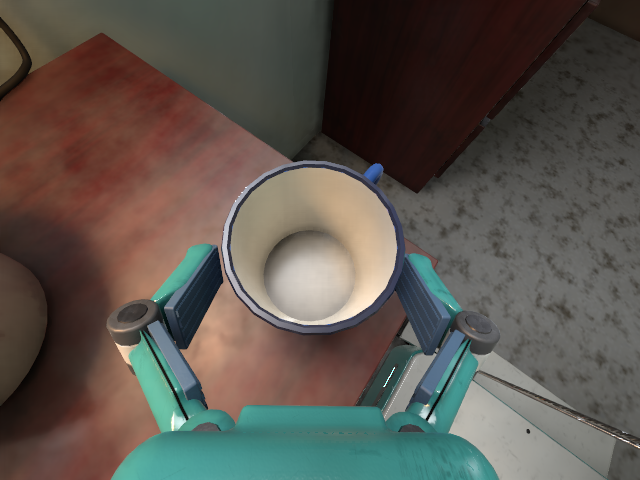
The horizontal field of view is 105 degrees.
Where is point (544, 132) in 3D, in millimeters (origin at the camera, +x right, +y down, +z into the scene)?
(977, -468, 1076)

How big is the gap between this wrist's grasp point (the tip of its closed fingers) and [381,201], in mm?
51

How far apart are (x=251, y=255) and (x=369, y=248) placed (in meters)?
0.074

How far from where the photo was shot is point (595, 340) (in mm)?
795

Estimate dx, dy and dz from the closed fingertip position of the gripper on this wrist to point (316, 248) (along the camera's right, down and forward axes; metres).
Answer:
(0.002, -0.008, 0.065)

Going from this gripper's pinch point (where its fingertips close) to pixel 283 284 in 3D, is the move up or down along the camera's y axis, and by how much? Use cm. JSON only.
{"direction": "down", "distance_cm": 1.9}

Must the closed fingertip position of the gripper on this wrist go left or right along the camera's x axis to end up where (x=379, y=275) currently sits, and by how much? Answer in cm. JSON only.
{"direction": "right", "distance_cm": 3.7}

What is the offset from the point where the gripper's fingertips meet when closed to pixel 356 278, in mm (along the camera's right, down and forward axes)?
(33, 15, 55)

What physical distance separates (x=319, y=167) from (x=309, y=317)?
0.358 feet

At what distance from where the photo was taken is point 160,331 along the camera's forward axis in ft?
0.263

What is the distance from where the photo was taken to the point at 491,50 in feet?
1.594

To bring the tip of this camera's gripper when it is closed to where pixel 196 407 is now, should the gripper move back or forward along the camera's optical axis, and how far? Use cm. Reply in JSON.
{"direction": "back", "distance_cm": 6.7}

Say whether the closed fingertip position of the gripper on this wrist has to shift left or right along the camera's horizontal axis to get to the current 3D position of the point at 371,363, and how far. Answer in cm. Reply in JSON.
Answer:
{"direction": "right", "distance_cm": 4.2}

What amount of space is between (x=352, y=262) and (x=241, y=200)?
109 mm

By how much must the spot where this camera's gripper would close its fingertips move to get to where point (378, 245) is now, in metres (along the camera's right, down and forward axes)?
(0.039, -0.011, 0.007)

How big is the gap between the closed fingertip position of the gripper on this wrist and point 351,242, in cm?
5.9

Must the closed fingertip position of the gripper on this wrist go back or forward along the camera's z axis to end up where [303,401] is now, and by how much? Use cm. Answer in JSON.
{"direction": "forward", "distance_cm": 3.2}

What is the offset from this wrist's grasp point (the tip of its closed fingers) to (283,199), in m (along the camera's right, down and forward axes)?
(-0.017, -0.039, 0.014)

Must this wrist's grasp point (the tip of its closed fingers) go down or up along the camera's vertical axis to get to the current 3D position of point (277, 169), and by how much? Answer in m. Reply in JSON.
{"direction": "up", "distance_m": 0.050}

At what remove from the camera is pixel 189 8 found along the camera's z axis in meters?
0.360
